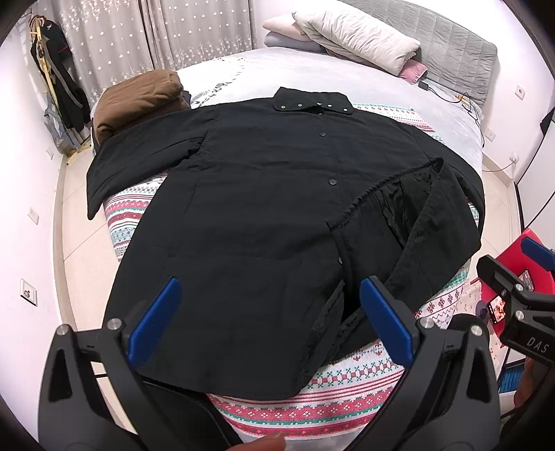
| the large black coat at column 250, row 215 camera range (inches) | 12.1 |
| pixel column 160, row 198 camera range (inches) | 13.1 |
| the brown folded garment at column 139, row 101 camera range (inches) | 15.5 |
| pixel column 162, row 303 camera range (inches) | 3.3 |
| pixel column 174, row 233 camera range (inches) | 11.4 |
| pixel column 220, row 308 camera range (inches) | 8.9 |
